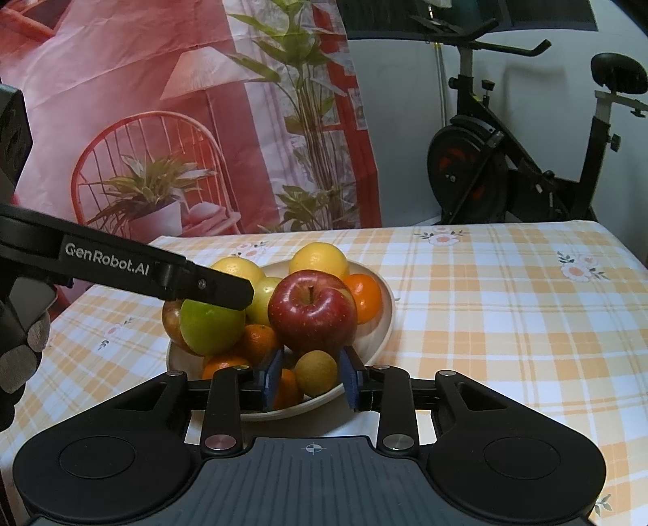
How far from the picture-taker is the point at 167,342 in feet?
0.95

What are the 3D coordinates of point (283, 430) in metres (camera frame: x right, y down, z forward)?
(-0.017, 0.095, 0.178)

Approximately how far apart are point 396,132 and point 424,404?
1412 mm

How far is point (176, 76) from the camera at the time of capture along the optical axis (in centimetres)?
55.3

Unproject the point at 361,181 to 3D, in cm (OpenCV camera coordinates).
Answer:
(16.9, -33.5, 94.6)

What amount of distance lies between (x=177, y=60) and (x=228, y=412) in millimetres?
799

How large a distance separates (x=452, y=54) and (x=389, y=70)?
0.39m

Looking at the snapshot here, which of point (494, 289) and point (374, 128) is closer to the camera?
point (494, 289)

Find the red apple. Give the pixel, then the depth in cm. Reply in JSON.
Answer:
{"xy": [312, 314], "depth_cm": 18.7}

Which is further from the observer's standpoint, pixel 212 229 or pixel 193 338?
pixel 212 229

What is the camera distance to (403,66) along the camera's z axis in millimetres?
1108

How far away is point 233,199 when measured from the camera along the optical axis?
2.518ft

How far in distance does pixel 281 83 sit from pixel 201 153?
0.991 feet

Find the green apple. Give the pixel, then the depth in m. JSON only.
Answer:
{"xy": [211, 328], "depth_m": 0.180}

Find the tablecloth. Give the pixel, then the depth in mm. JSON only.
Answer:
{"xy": [506, 316], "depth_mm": 209}

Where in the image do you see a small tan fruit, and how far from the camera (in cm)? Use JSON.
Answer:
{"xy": [316, 374], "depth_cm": 16.9}

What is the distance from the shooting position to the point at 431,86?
3.891ft

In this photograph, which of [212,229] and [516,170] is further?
[516,170]

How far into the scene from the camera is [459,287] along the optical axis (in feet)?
0.84

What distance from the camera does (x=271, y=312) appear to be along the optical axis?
206 mm

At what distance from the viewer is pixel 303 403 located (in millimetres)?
161
